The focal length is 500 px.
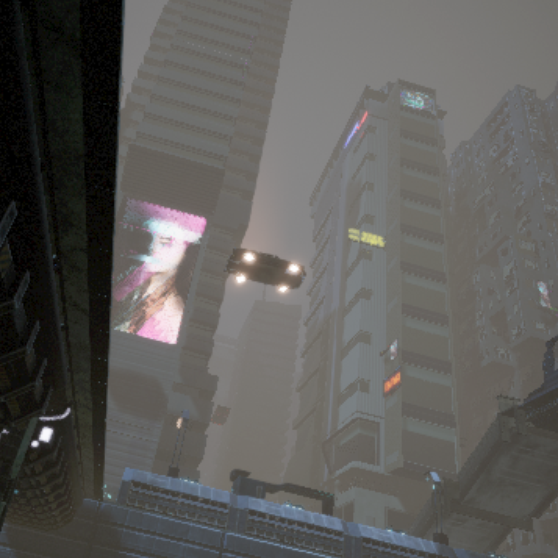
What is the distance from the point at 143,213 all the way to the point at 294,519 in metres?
52.0

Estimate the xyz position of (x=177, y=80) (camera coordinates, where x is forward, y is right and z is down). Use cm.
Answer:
(5445, -1103, -2029)

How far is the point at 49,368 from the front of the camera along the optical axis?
928cm

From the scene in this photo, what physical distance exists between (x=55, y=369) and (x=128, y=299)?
5515 cm

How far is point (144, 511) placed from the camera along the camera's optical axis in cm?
2192

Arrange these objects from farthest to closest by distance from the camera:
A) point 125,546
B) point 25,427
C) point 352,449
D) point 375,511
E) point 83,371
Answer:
point 352,449 > point 375,511 > point 125,546 > point 83,371 > point 25,427

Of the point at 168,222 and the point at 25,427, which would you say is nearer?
the point at 25,427

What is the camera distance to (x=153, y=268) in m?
62.9

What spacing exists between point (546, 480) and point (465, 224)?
6041cm

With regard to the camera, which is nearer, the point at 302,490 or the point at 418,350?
the point at 302,490

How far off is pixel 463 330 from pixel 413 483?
28.7 metres

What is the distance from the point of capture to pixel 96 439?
1462 centimetres

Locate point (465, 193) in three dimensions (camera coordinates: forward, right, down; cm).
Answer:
(8741, 2807, -1261)

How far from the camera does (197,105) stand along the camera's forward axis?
53.1 meters

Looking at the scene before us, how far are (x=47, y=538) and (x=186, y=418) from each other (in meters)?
10.4

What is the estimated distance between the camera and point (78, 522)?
20310mm

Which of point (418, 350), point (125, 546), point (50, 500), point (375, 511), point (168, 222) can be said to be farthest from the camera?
point (168, 222)

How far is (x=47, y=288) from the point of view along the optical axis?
290 inches

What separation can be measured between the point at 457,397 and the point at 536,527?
14.6 metres

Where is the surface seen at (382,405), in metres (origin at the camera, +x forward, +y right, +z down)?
(52.58, 10.26, 13.26)

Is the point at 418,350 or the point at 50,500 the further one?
the point at 418,350

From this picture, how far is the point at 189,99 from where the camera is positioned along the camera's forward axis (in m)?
53.3

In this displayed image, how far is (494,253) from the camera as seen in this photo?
75.7m
